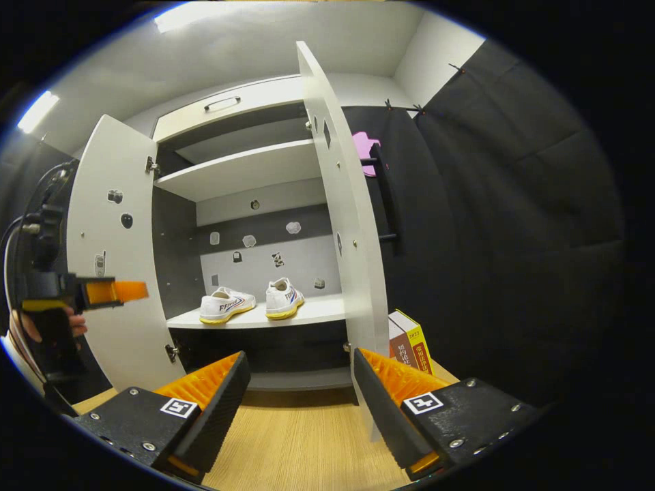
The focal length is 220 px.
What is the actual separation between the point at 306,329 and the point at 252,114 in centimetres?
79.2

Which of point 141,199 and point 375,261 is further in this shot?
point 141,199

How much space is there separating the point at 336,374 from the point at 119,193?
734 millimetres

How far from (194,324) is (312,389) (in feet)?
1.127

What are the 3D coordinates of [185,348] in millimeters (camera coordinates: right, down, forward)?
(-407, 351, 474)

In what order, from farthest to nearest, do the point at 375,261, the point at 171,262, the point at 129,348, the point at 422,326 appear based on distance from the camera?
the point at 422,326 → the point at 171,262 → the point at 129,348 → the point at 375,261

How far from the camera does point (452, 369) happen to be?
2.620 ft

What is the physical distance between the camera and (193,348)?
1.679 feet

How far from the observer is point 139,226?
0.398 metres

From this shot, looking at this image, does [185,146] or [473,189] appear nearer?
[185,146]

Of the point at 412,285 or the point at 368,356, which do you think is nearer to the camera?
the point at 368,356

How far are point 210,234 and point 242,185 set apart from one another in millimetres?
247

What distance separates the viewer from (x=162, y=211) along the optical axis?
1.690 ft

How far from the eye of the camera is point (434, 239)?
89.2cm

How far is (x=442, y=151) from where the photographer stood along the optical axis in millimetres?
872

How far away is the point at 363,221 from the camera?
20.8cm

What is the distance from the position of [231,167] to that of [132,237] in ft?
1.150

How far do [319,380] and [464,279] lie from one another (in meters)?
0.781

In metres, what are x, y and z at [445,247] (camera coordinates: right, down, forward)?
(0.534, 0.005, 0.882)

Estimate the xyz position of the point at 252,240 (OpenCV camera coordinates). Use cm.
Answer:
(-26.3, -2.1, 73.6)

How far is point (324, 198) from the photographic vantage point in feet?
2.471

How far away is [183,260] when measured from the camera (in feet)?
2.001

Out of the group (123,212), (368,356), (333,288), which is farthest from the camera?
(333,288)
